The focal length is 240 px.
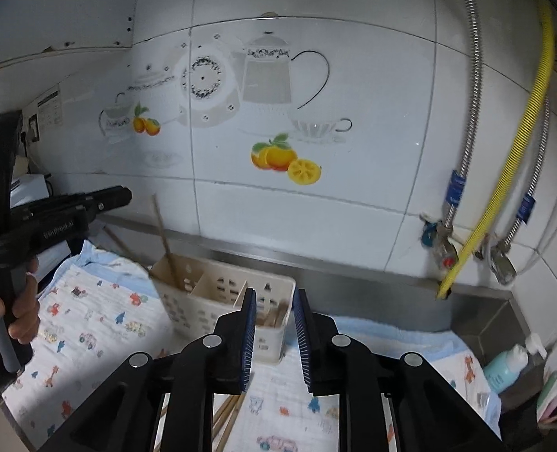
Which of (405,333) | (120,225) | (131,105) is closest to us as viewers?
(131,105)

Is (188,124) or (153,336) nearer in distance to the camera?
(188,124)

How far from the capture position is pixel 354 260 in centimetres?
37.9

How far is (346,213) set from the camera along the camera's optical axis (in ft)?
1.123

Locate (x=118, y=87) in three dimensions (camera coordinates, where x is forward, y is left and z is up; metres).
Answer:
(0.309, 0.285, 0.254)

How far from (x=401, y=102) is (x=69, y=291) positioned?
2.395 ft

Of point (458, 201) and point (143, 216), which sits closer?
point (458, 201)

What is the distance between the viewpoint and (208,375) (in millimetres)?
63

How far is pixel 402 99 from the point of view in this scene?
9.56 inches

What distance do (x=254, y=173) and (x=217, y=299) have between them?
202mm

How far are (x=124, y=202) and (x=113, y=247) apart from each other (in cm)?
38.9

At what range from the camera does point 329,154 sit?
1.003ft

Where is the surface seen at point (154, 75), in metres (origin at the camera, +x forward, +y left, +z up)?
(0.292, 0.194, 0.242)

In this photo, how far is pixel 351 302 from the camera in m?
0.392

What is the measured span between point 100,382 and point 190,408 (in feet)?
1.287

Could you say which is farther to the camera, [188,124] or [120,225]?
[120,225]

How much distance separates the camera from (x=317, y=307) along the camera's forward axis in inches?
16.24

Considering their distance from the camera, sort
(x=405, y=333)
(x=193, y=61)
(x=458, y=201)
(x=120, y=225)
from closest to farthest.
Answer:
(x=458, y=201), (x=193, y=61), (x=405, y=333), (x=120, y=225)

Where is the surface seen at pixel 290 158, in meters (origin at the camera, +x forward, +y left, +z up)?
(0.323, -0.016, 0.093)

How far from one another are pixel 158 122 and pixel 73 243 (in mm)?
497

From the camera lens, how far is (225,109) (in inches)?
11.99

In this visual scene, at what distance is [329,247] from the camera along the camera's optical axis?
37.8 centimetres

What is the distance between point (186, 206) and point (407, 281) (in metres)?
0.403
